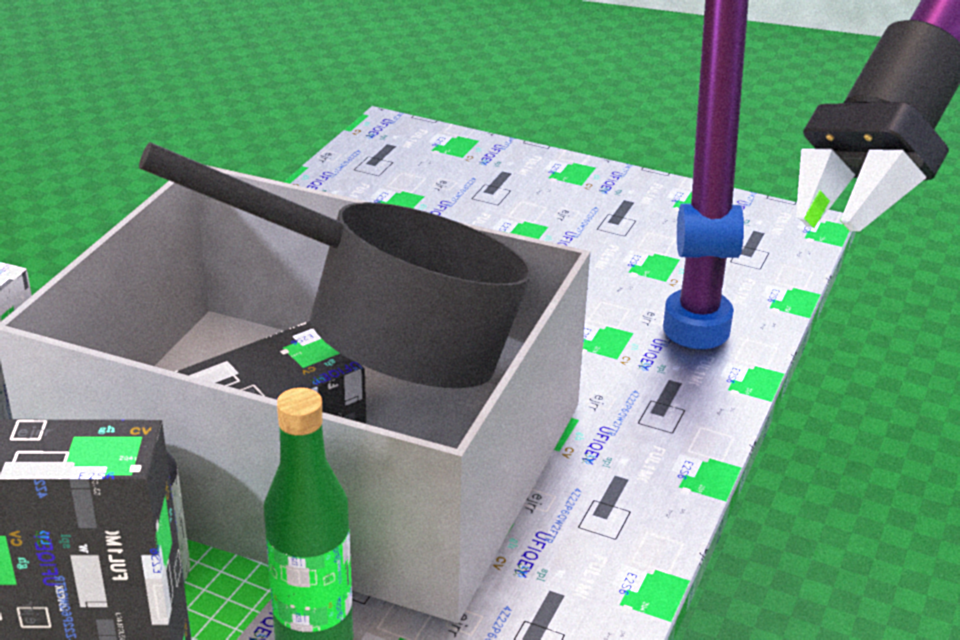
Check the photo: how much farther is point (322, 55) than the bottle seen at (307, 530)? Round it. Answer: Around 2.7 metres.
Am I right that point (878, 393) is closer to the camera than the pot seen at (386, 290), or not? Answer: No.
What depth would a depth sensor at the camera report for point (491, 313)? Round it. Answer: Around 1.1 metres.
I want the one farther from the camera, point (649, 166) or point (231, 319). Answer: Point (649, 166).
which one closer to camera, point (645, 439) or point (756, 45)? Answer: Point (645, 439).
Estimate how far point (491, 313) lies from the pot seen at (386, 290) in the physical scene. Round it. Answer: Around 0.1 metres.
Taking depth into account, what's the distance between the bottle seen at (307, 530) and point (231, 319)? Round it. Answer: Around 0.5 metres.
